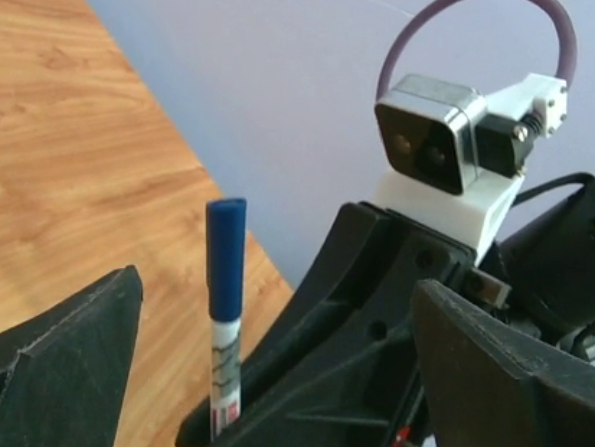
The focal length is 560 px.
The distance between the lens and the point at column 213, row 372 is 19.0 cm.
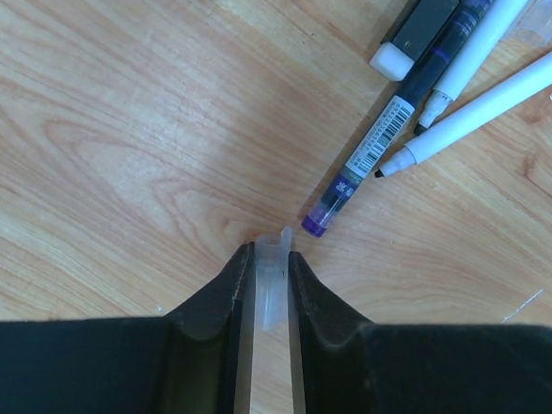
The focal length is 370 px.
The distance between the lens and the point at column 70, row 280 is 15.1 cm.
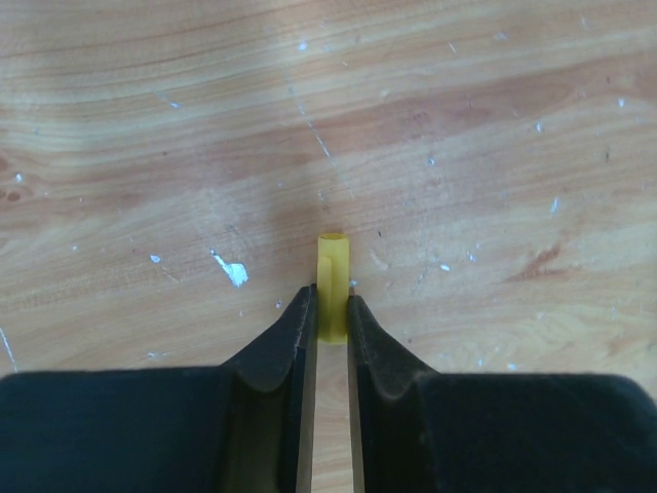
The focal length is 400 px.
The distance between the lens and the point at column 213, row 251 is 14.5 cm.
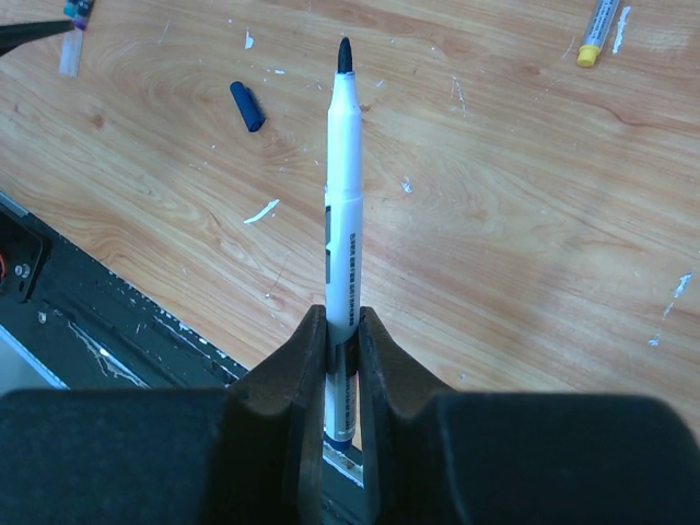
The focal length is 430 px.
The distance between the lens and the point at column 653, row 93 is 22.5 cm.
